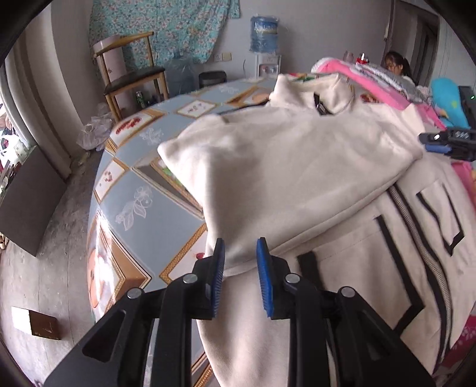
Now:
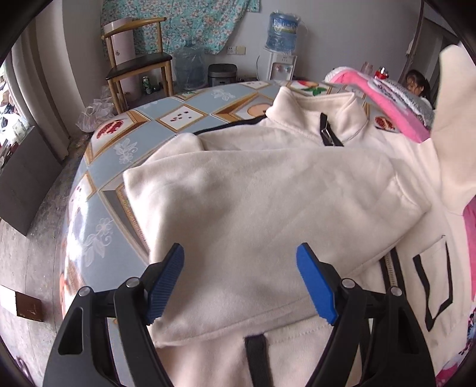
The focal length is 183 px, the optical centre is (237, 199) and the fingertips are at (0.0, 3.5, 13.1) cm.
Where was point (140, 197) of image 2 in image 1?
[180, 160]
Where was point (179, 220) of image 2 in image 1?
[221, 168]
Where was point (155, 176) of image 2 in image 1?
[190, 145]
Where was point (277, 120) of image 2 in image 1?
[279, 101]
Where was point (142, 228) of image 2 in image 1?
[185, 184]
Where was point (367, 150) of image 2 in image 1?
[357, 117]
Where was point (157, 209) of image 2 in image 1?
[201, 161]
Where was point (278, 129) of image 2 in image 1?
[282, 107]
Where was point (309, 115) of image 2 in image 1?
[304, 95]
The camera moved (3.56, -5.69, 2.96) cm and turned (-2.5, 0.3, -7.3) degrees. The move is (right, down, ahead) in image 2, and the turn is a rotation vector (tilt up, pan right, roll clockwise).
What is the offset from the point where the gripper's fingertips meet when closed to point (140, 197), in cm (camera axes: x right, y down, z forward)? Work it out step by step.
Match in image 1: (180, 160)
Lens distortion: large, but it mostly cancels out here
With the camera's turn undone = (180, 160) rotated by (2.5, -0.3, 7.3) degrees = (184, 144)
Disparity in y = 144 − 197 = -53 px
Pixels from centre = 144 − 199 = -55 px
Depth = (focal length × move down − pixels from centre × move ahead) / disparity = (183 × (-5.69) − (-55) × 2.96) / (-53) = (-1041.27 − (-162.8)) / (-53) = -878.47 / (-53) = 16.6 cm
Right of the camera ≈ -9.9 cm
Down from the camera ≈ -0.2 cm
From the fingertips = (right, down, depth) − fingertips = (-9.9, -0.2, 16.6) − (0.0, 3.5, 13.1) = (-9.9, -3.7, 3.5) cm
If I closed now, would that point be between the fingertips? no
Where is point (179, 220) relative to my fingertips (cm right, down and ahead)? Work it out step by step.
Match in image 1: (221, 168)
Lens distortion: small
With the camera's turn undone = (221, 168) rotated by (2.5, -0.3, 7.3) degrees = (225, 158)
Disparity in y = 158 − 220 = -62 px
Pixels from centre = 158 − 199 = -41 px
Depth = (focal length × move down − pixels from centre × move ahead) / disparity = (183 × (-5.69) − (-41) × 2.96) / (-62) = (-1041.27 − (-121.36)) / (-62) = -919.91 / (-62) = 14.8 cm
Right of the camera ≈ -4.9 cm
Down from the camera ≈ 1.7 cm
From the fingertips = (right, down, depth) − fingertips = (-4.9, 1.7, 14.8) − (0.0, 3.5, 13.1) = (-4.9, -1.8, 1.7) cm
If I closed now, would that point be between the fingertips? no
